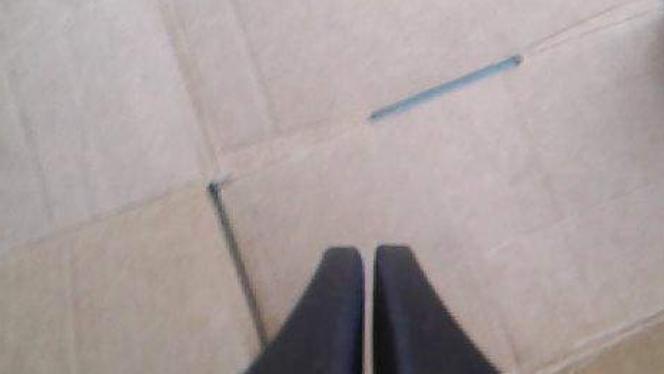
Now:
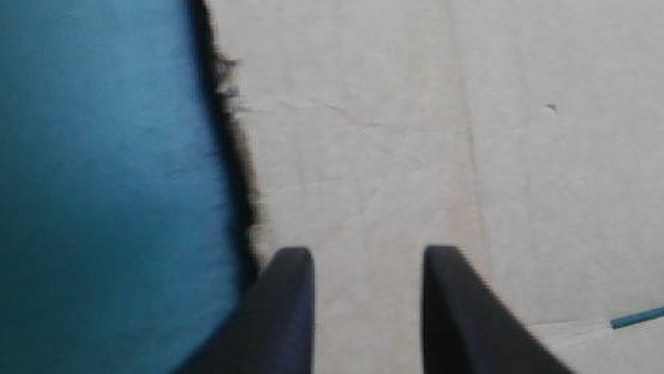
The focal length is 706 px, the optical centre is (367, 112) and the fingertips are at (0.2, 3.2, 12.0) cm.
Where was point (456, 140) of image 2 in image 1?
out of view
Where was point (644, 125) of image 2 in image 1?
out of view
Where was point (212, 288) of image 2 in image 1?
out of view
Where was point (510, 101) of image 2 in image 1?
out of view
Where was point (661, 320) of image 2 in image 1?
[446, 98]
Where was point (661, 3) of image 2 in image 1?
out of view
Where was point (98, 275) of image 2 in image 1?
out of view
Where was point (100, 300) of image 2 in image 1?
out of view
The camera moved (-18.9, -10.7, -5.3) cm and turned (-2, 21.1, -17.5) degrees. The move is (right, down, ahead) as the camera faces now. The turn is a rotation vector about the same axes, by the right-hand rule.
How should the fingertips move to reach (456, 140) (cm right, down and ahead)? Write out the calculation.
In image 1: out of view, so can't triangulate
Depth ~ 26.4 cm
Right of the camera = (x - centre x) * depth / focal length = (456 - 367) * 26.4 / 706 = 3.3 cm
Down from the camera = (y - centre y) * depth / focal length = (140 - 112) * 26.4 / 706 = 1.0 cm
Offset = (right, down, depth) - fingertips = (3.3, 1.0, 26.4) - (0.2, 3.2, 12.0) = (3.1, -2.2, 14.4) cm
Between the fingers? no
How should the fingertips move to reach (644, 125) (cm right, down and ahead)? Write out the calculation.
In image 1: out of view, so can't triangulate
Depth ~ 30.3 cm
Right of the camera = (x - centre x) * depth / focal length = (644 - 367) * 30.3 / 706 = 11.9 cm
Down from the camera = (y - centre y) * depth / focal length = (125 - 112) * 30.3 / 706 = 0.6 cm
Offset = (right, down, depth) - fingertips = (11.9, 0.6, 30.3) - (0.2, 3.2, 12.0) = (11.7, -2.6, 18.3) cm
Between the fingers? no
